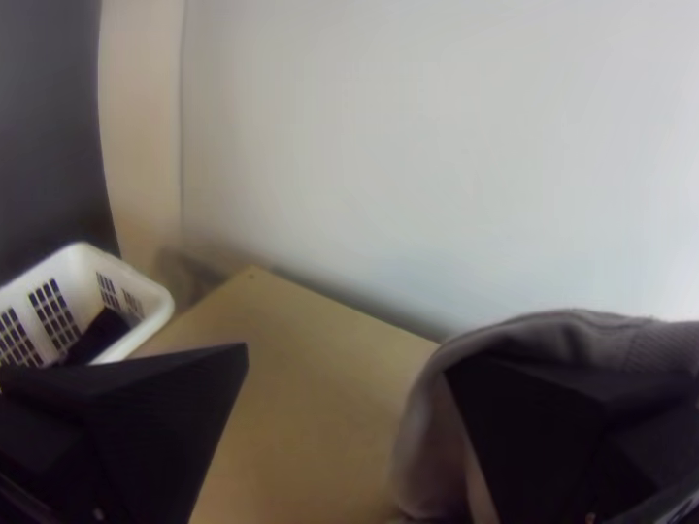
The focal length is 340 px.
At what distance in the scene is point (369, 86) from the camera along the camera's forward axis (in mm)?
461

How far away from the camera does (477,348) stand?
0.087 meters

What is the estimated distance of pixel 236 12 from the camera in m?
0.497

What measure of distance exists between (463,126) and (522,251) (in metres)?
0.203

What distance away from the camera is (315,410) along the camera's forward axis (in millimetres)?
353

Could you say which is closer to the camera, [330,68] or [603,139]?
[603,139]

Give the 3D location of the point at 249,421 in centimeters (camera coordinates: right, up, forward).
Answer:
(-11.0, -17.5, 32.7)

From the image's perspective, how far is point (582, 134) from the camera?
0.348 metres

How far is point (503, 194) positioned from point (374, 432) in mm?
358

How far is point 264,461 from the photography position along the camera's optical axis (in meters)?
0.289

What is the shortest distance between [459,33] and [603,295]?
44.4 centimetres

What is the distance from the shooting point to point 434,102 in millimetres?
429

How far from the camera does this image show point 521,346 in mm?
75

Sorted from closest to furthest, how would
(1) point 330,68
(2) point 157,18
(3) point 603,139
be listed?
(3) point 603,139 → (1) point 330,68 → (2) point 157,18

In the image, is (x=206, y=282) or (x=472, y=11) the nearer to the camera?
(x=472, y=11)

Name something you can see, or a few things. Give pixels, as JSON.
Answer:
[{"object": "ribbed band", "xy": [679, 345]}]

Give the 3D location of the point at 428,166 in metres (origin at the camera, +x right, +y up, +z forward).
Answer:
(0.117, 0.141, 0.472)

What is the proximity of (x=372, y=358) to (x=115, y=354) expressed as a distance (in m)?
0.346
